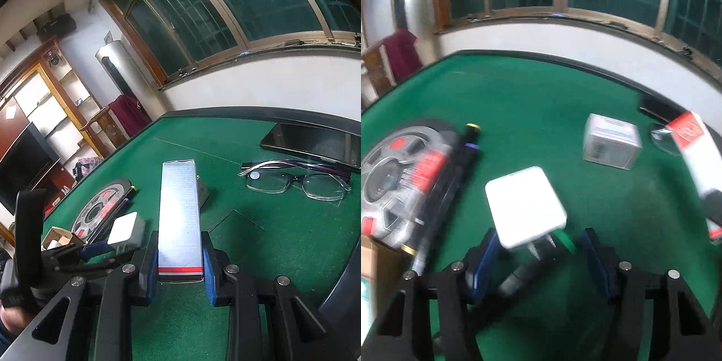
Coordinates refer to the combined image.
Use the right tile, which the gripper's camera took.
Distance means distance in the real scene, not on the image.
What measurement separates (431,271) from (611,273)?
0.129 metres

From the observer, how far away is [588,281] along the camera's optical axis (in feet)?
0.349

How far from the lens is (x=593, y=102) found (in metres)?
0.236

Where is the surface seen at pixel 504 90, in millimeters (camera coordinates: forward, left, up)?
(253, 59, 147)

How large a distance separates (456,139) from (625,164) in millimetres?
189

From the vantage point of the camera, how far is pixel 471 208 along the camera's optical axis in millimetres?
137

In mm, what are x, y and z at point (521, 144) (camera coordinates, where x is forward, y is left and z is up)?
(180, 21, 38)

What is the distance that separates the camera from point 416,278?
60 millimetres

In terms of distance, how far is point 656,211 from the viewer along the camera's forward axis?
0.138 meters

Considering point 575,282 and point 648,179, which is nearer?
point 575,282

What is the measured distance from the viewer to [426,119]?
21.4 cm

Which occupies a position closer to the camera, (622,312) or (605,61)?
(622,312)

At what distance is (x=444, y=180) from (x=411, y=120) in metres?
0.184

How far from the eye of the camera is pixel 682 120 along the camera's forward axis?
0.086 metres

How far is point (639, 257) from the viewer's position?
4.52 inches

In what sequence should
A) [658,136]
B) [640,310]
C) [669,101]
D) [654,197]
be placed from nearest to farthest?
[640,310], [654,197], [658,136], [669,101]
